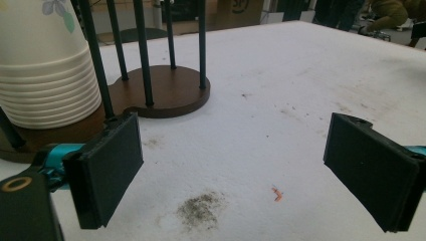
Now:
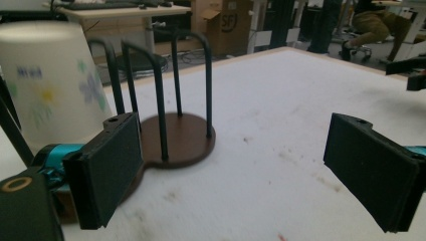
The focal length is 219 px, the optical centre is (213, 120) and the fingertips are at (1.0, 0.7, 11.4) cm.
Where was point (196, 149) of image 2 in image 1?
[187, 98]
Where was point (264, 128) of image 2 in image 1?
[267, 86]
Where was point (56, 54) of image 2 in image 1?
out of view
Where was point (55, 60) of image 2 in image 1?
out of view
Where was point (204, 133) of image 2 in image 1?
[197, 84]
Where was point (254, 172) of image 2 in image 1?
[251, 125]
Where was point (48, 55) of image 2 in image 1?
out of view
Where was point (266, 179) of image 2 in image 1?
[264, 133]
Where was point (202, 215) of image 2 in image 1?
[185, 162]
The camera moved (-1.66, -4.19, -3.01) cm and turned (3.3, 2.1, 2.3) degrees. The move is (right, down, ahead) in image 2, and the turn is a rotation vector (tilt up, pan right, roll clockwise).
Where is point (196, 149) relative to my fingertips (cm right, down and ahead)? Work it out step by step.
Same point in image 1: (187, 98)
Lens distortion: small
With the camera's turn undone = (187, 98) rotated by (-3.3, -2.1, -2.3) degrees = (178, 112)
Disparity in y = 112 − 149 = -37 px
Pixels from centre = 112 − 120 = -8 px
Depth = (focal length × move down − pixels from centre × move ahead) / disparity = (219 × (-4.19) − (-8) × (-3.01)) / (-37) = (-917.61 − 24.08) / (-37) = -941.69 / (-37) = 25.5 cm
Right of the camera = (x − centre x) × depth / focal length = (196 − 213) × 25.5 / 219 = -2.0 cm
Down from the camera = (y − centre y) × depth / focal length = (149 − 120) × 25.5 / 219 = 3.4 cm
From the fingertips = (right, down, depth) − fingertips = (-2.0, 3.4, 25.5) − (1.0, 0.7, 11.4) = (-3.0, 2.7, 14.1) cm
Would closing now pinch that exact spot? no
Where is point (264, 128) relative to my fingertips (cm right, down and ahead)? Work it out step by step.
Same point in image 1: (267, 86)
Lens distortion: small
With the camera's turn undone = (267, 86) rotated by (-3.3, -2.1, -2.3) degrees = (257, 97)
Disparity in y = 97 − 128 = -31 px
Pixels from centre = 97 − 120 = -23 px
Depth = (focal length × move down − pixels from centre × move ahead) / disparity = (219 × (-4.19) − (-23) × (-3.01)) / (-31) = (-917.61 − 69.23) / (-31) = -986.84 / (-31) = 31.8 cm
Right of the camera = (x − centre x) × depth / focal length = (264 − 213) × 31.8 / 219 = 7.4 cm
Down from the camera = (y − centre y) × depth / focal length = (128 − 120) × 31.8 / 219 = 1.2 cm
From the fingertips = (right, down, depth) − fingertips = (7.4, 1.2, 31.8) − (1.0, 0.7, 11.4) = (6.4, 0.5, 20.4) cm
Would closing now pinch that exact spot? no
